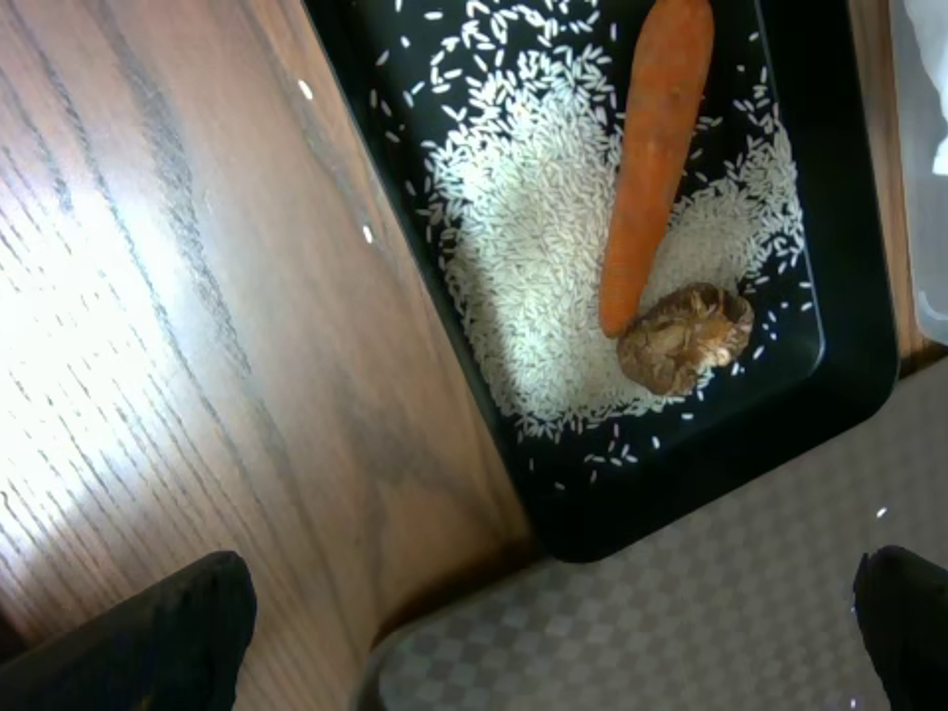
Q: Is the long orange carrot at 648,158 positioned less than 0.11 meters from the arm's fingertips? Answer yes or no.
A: no
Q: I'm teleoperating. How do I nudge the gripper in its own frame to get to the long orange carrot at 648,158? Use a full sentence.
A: In the gripper's own frame, the offset from the fingertips to the long orange carrot at 648,158 is 3.5 centimeters right, 3.2 centimeters up and 18.5 centimeters forward.
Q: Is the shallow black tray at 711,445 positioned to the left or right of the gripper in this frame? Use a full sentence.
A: To center on the shallow black tray at 711,445, the arm must translate right.
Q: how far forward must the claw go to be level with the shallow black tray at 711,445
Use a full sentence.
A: To be level with the shallow black tray at 711,445, the gripper must still advance 19.8 centimeters.
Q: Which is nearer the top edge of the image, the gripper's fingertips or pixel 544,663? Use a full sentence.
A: The gripper's fingertips are closer to the top edge than pixel 544,663.
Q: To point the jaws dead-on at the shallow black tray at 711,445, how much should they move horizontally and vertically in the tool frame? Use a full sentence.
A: The in-plane displacement from the gripper axis to the shallow black tray at 711,445 amounts to 7.7 centimeters right and 10.8 centimeters down.
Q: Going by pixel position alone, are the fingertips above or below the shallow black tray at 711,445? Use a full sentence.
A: The fingertips appear below the shallow black tray at 711,445 in the image.
